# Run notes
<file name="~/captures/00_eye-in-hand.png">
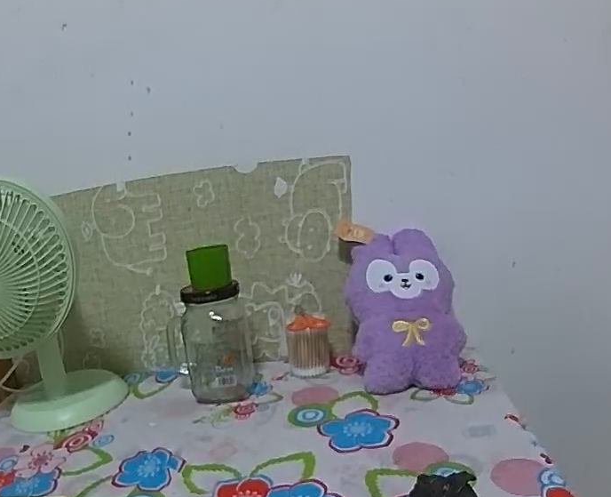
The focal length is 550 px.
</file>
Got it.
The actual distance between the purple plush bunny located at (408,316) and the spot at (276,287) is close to twenty-one centimetres.
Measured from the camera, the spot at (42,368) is sixty-seven centimetres away.
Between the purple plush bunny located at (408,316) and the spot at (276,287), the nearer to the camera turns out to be the purple plush bunny located at (408,316).
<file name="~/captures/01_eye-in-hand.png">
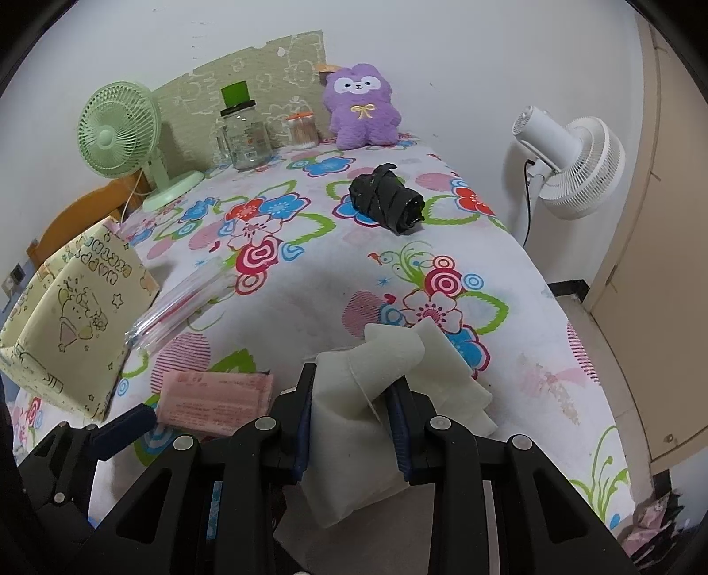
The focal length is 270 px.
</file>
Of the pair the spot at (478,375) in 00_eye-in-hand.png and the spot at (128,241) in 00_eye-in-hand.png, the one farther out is the spot at (128,241) in 00_eye-in-hand.png.
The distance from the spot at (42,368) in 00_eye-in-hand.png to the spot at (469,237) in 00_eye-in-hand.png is sixty-two centimetres.
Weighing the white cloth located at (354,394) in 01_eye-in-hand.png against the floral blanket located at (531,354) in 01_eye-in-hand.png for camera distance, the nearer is the white cloth.
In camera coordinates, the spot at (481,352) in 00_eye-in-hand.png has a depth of seventy-eight centimetres.
